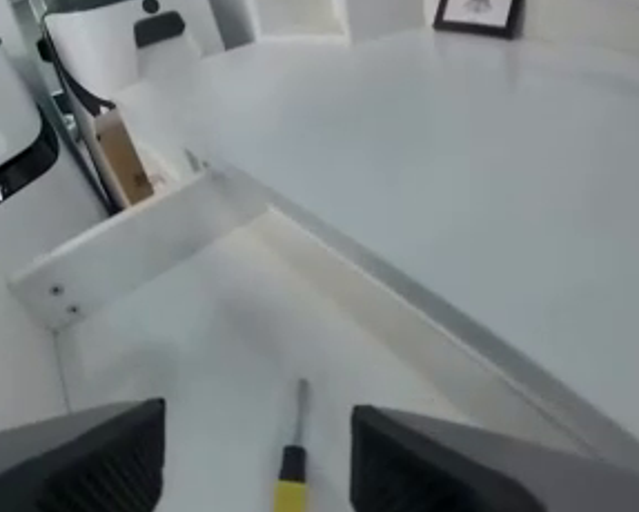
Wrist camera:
I want the one farther from the camera, the surface at (397, 139) or the surface at (319, 112).
[1] the surface at (397, 139)
[2] the surface at (319, 112)
[2] the surface at (319, 112)
Depth comparison between the surface at (461, 406) and the surface at (464, 286): which is farther?
[1] the surface at (464, 286)
[2] the surface at (461, 406)
[2] the surface at (461, 406)
So which is further, the surface at (103, 257) or the surface at (248, 441)?
[1] the surface at (103, 257)
[2] the surface at (248, 441)
[1] the surface at (103, 257)
How far are the surface at (461, 406) and the surface at (159, 47) from each other?
[1] 232.3 centimetres
[2] 112.3 centimetres
[2] 112.3 centimetres
distance camera the surface at (159, 47)
[1] 132.7 centimetres
[2] 83.9 centimetres
[2] 83.9 centimetres
Judging from the image, how far is the surface at (103, 257) from the surface at (319, 112)?
[1] 8.1 centimetres
[2] 24.9 centimetres
[3] 14.2 centimetres
[4] 4.6 centimetres
[2] 24.9 centimetres
